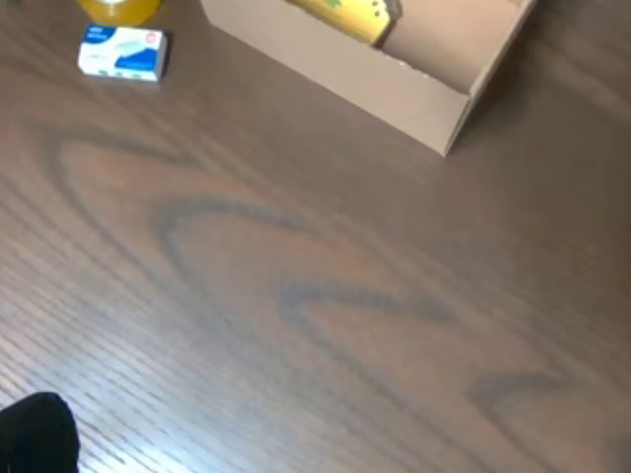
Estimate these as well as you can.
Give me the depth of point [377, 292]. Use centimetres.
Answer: Approx. 41.2 centimetres.
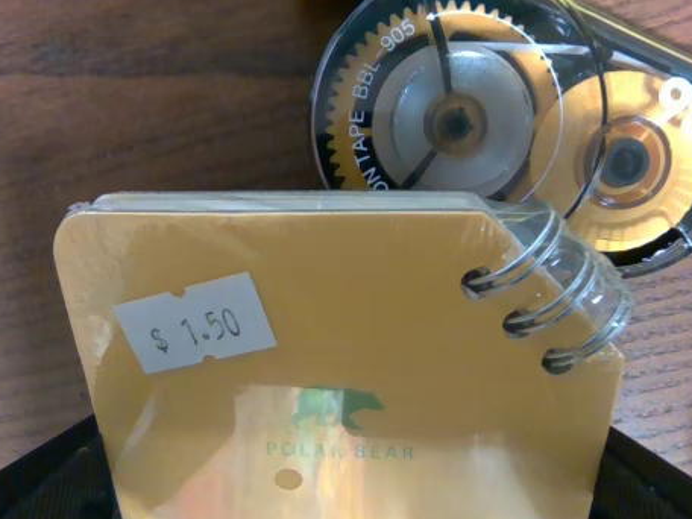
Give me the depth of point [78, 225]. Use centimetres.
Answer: Approx. 6.4 centimetres.
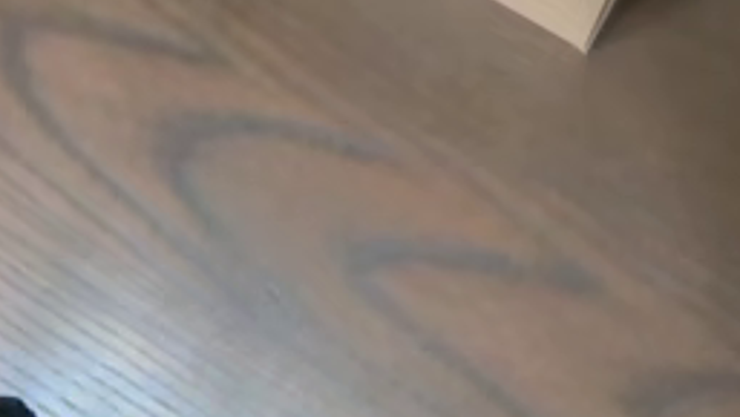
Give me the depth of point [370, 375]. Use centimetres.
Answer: Approx. 40.8 centimetres.
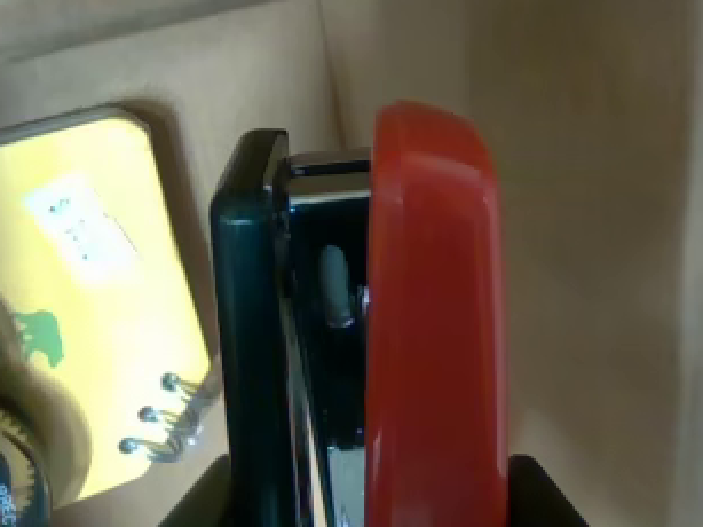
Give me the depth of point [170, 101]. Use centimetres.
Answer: Approx. 15.1 centimetres.
